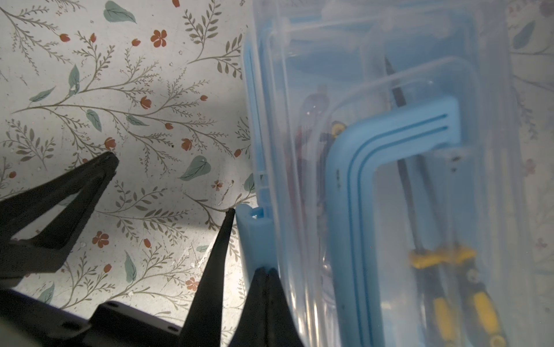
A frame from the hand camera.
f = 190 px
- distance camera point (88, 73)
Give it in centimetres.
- 19 cm.
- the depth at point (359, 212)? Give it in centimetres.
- 8 cm.
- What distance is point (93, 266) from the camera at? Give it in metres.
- 0.20 m.
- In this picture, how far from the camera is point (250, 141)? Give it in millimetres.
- 198 mm.
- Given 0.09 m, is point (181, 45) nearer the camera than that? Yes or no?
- No.
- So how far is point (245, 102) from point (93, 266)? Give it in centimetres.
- 23 cm.
